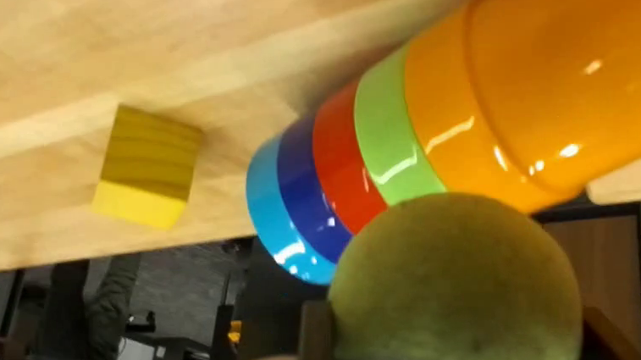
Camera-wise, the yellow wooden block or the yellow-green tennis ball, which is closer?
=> The yellow-green tennis ball
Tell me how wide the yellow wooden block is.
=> Approximately 50 mm
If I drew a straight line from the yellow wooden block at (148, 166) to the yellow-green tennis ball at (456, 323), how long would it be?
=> Approximately 275 mm
